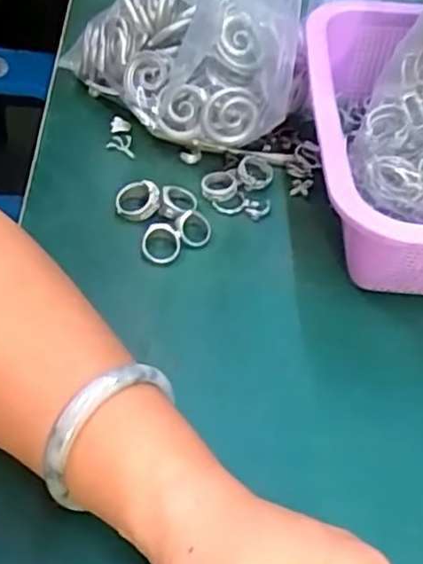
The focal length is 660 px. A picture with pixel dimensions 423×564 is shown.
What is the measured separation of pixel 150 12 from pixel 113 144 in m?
0.103

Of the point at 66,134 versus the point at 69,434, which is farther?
the point at 66,134

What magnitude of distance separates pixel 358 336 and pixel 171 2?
260 mm

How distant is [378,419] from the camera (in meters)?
0.343

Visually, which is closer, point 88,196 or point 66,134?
point 88,196

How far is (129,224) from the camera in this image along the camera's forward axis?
16.33 inches

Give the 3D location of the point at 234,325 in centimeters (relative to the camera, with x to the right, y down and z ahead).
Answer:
(1.2, 2.5, 37.5)

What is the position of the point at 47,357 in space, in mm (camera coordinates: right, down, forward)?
(-69, 32, 273)

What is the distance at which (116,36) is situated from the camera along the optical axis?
44.9 cm

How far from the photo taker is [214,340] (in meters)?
0.366

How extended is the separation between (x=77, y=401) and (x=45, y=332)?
0.123 ft

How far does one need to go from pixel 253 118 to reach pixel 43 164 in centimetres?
14.5

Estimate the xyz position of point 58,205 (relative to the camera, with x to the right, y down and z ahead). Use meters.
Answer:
(-0.099, -0.050, 0.421)

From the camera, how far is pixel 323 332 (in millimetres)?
372

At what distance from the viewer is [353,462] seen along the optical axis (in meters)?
0.328

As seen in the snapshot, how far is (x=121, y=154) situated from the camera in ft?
1.490

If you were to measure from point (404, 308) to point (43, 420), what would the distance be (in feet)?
0.742

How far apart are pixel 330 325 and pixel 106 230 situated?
14.7cm

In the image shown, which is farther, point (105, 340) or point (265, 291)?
point (265, 291)

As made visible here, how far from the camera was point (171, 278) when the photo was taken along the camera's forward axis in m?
0.393

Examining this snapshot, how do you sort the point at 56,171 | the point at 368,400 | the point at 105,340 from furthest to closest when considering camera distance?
the point at 56,171
the point at 368,400
the point at 105,340

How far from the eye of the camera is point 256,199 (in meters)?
0.441

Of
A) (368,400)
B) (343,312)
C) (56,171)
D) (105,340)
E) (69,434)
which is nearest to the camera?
(69,434)
